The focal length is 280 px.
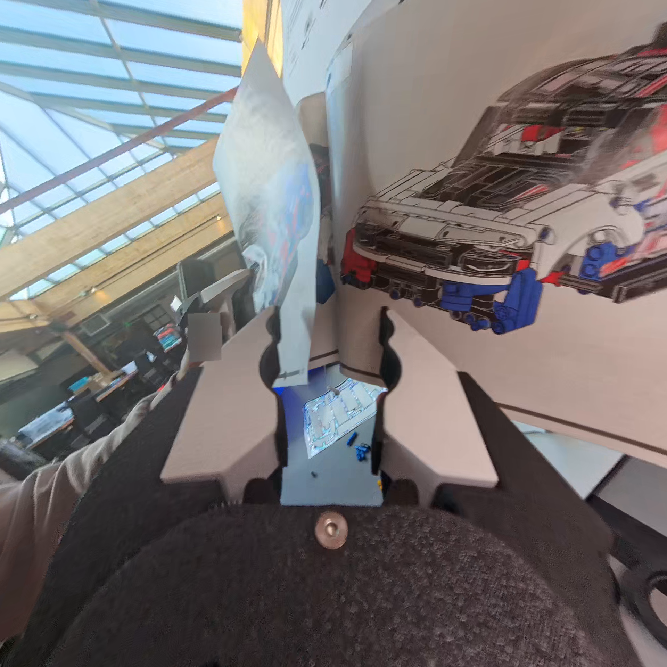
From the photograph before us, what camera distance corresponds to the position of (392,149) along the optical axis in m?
0.14

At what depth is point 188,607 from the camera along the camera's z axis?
1.61 inches

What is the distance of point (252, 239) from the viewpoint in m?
0.23

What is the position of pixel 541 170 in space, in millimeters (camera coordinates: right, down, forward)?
(78, -61, 104)

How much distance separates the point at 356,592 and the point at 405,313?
11.7 centimetres

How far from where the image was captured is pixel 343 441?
1.410 ft

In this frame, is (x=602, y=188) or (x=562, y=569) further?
(x=602, y=188)

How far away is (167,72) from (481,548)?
7.45 m

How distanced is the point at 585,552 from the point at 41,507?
51.1cm

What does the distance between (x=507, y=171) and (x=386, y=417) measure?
0.355 feet

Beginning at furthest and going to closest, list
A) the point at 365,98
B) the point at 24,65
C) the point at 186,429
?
1. the point at 24,65
2. the point at 365,98
3. the point at 186,429

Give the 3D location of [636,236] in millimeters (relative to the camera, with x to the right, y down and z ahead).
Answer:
(101, -32, 93)

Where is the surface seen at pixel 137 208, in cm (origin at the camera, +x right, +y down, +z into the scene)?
(-343.1, -218.5, 489.6)

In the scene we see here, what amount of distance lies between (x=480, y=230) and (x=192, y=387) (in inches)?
4.98

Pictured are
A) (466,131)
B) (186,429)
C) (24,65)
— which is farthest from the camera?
(24,65)

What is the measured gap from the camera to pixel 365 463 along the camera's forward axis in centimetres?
36.7

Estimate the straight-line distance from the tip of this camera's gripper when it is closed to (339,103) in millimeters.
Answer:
114

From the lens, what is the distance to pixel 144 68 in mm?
4883

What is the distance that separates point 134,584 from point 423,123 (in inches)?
6.78

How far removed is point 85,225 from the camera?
4.73 m

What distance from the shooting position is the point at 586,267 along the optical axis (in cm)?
10.2

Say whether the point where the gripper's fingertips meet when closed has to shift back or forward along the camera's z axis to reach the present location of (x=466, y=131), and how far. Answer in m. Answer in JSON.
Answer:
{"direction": "back", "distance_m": 0.037}

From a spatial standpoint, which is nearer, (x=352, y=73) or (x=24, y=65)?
(x=352, y=73)

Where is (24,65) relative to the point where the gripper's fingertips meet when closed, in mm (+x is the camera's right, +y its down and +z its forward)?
(-5066, -4378, 4440)

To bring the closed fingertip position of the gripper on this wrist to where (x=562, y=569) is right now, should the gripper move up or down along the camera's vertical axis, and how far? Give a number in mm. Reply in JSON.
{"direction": "down", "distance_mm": 55}

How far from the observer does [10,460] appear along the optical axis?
0.69 metres

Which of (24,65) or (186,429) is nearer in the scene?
(186,429)
